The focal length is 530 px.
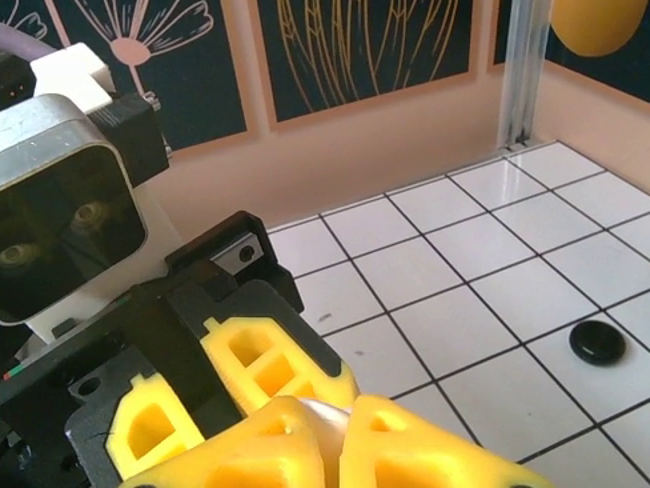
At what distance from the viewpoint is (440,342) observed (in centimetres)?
53.9

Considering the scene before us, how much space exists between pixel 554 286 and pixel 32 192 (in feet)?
1.880

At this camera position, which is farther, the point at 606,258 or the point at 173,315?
the point at 606,258

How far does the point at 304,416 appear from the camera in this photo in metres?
0.083

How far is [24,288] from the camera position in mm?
122

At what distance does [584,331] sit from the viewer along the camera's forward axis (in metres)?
0.512

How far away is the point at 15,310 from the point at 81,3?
539 mm

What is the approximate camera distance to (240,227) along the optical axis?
0.594 ft

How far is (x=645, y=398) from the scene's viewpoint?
46.6cm

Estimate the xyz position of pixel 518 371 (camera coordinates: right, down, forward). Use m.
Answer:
(0.184, 0.121, 0.501)

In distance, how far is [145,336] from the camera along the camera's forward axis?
15.6cm

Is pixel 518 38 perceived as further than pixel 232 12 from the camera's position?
Yes

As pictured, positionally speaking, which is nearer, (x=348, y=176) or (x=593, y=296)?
(x=593, y=296)

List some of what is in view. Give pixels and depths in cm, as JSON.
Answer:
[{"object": "earbud", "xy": [326, 415], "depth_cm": 8.4}, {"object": "puck", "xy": [597, 343], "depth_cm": 49.9}]

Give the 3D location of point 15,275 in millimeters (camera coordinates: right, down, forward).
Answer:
(-70, 7, 117)

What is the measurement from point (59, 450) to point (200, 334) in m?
0.058

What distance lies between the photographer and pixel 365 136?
782mm
